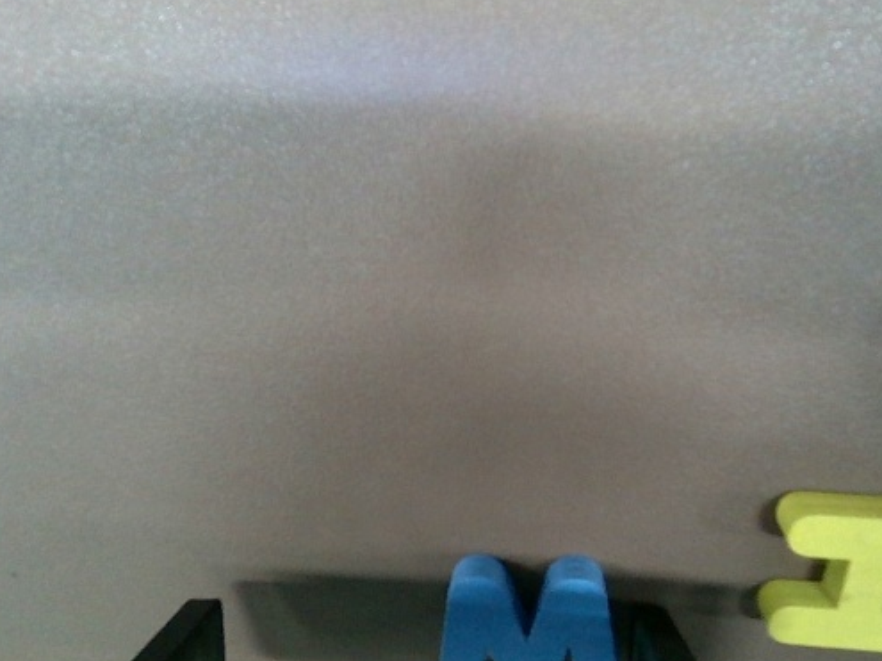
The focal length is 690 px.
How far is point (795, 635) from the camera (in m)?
0.130
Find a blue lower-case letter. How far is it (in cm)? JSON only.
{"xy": [487, 624], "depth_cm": 13.6}
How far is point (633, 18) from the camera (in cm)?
10.2
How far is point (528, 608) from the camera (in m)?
0.145
